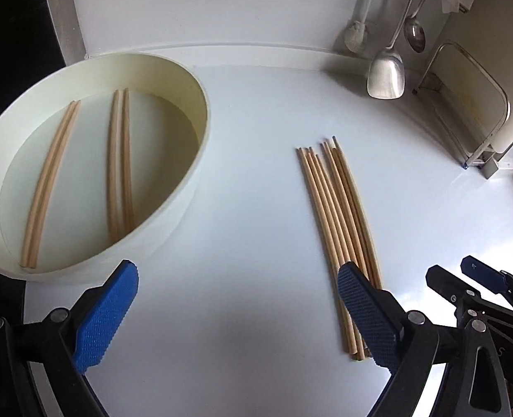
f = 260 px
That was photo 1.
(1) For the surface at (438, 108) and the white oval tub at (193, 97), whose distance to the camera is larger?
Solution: the surface at (438, 108)
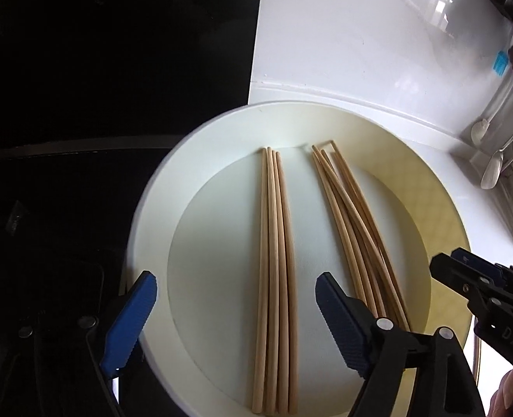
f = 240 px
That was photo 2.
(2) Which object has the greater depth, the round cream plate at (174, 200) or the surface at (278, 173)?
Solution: the surface at (278, 173)
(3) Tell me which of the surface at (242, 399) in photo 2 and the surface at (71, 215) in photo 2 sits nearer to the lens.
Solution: the surface at (242, 399) in photo 2
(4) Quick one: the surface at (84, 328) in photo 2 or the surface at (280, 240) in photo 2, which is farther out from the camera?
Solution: the surface at (280, 240) in photo 2
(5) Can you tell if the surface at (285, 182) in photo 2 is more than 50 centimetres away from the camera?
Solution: no
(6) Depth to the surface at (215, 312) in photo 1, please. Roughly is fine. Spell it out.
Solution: twenty centimetres
